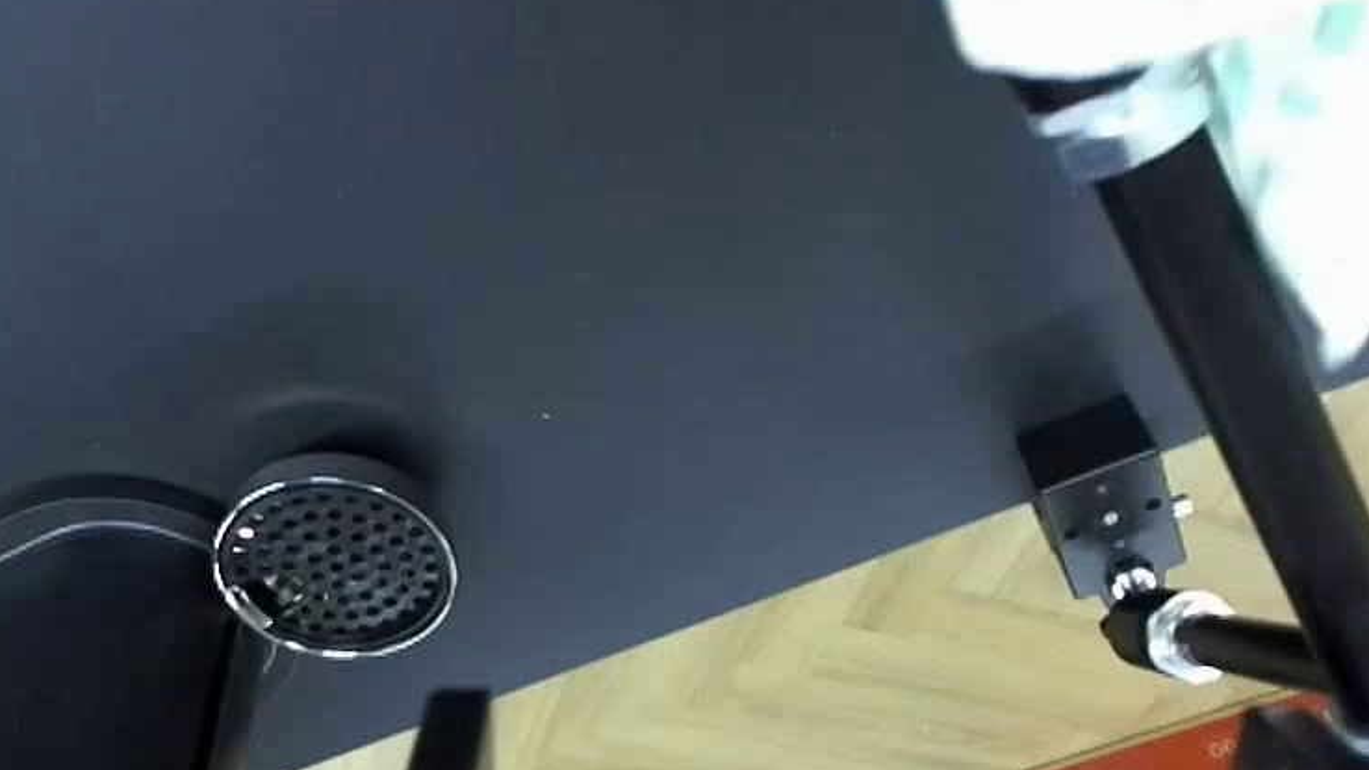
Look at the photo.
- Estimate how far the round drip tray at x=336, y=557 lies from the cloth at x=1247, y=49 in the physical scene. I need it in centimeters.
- Measured in 3D, the distance from the cloth at x=1247, y=49 to the round drip tray at x=336, y=557 is 36.7 cm.
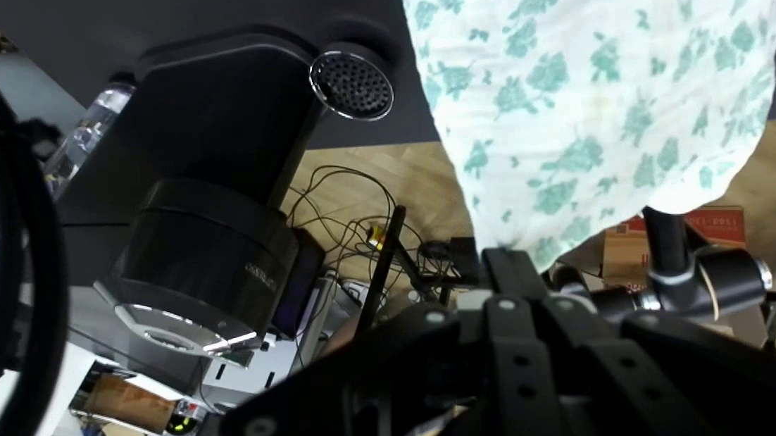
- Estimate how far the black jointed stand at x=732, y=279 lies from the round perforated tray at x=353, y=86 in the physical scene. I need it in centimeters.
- Measured in 3D, the distance from the round perforated tray at x=353, y=86 to the black jointed stand at x=732, y=279 is 38.3 cm.
